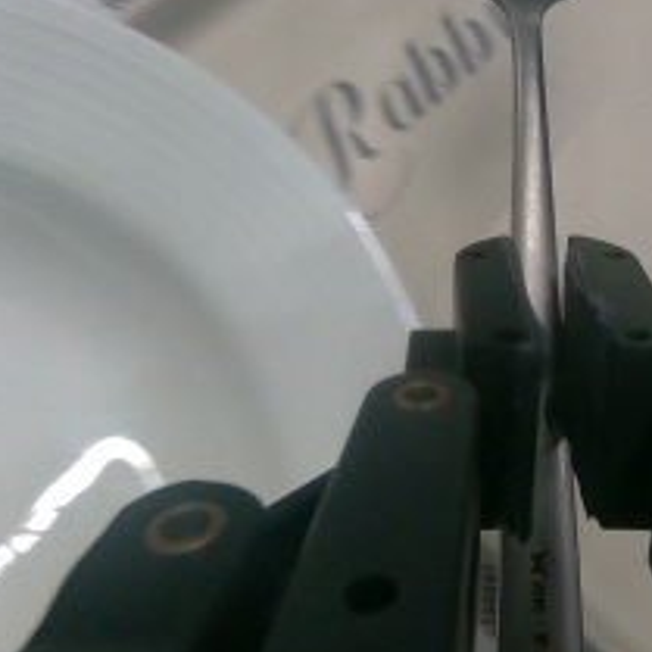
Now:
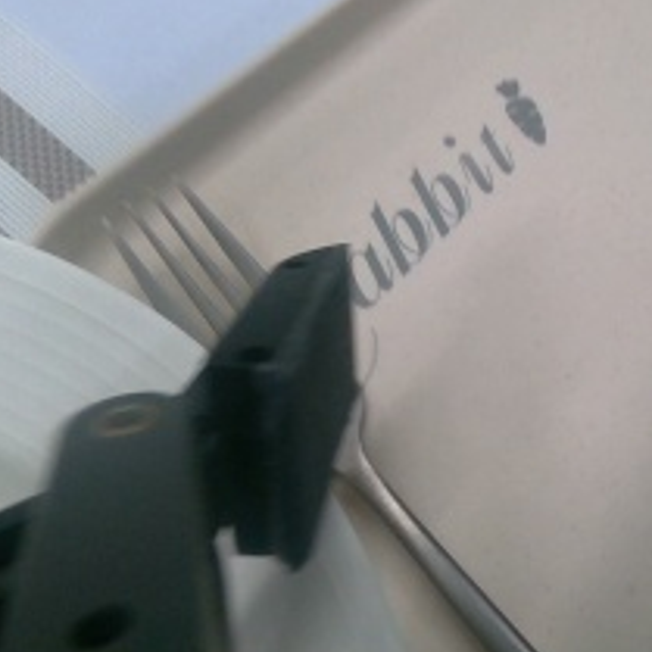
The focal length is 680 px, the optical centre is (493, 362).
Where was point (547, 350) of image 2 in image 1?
[558, 182]
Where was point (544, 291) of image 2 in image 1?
[558, 131]
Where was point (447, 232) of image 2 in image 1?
[475, 71]
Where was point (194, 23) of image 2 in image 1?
out of view
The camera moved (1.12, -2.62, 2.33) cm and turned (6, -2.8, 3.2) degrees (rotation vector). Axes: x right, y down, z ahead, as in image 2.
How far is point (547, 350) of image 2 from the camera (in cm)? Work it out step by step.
Match in image 1: (558, 182)
Lens distortion: small
With the camera's turn undone = (558, 182) rotated by (-6, 2.8, -3.2) degrees = (582, 251)
Parallax in y = 251 - 350 = -99 px
Pixels from centre = 251 - 362 = -111 px
Depth = (focal length · move down - pixels from centre · move ahead) / parallax = (680 · (-2.62) - (-111) · 2.33) / (-99) = (-1781.6 - (-258.63)) / (-99) = -1522.97 / (-99) = 15.4 cm
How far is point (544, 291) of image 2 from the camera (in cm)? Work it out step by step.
Match in image 1: (558, 131)
Lens distortion: small
With the camera's turn undone = (558, 131) rotated by (-6, 2.8, -3.2) degrees = (579, 203)
Parallax in y = 203 - 291 = -88 px
Pixels from centre = 203 - 362 = -159 px
Depth = (focal length · move down - pixels from centre · move ahead) / parallax = (680 · (-2.62) - (-159) · 2.33) / (-88) = (-1781.6 - (-370.47)) / (-88) = -1411.13 / (-88) = 16.0 cm
